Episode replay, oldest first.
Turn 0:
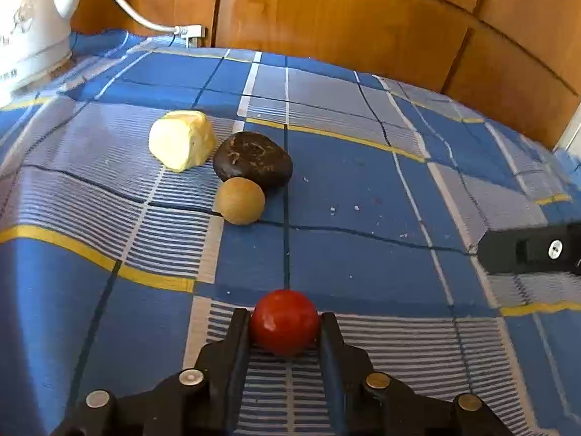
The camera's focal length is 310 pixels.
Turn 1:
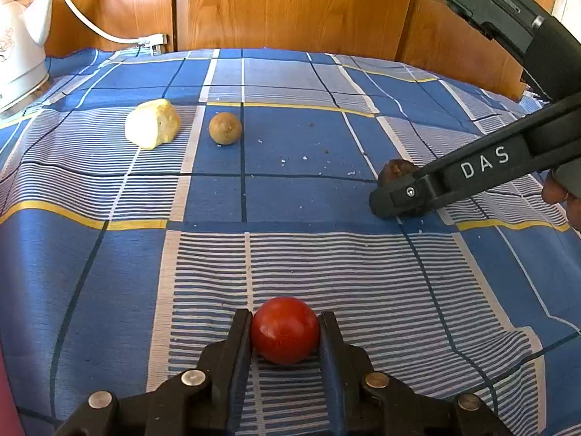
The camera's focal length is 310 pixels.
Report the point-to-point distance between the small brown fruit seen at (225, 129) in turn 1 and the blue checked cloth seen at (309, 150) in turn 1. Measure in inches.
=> 2.5 in
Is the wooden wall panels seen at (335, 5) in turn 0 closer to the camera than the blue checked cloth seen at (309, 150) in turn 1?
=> no
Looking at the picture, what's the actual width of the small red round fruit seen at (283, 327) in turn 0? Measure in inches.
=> 1.0 in
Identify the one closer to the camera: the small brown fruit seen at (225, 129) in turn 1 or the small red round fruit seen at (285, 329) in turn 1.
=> the small red round fruit
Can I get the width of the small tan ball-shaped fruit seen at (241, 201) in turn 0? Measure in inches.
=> 1.0 in
